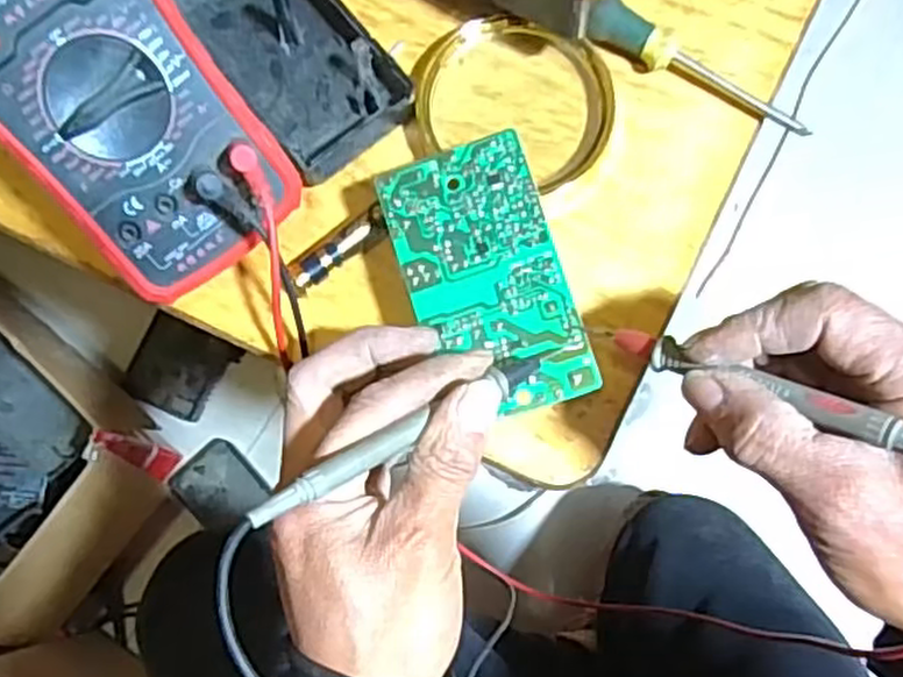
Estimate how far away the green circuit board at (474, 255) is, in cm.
34.4
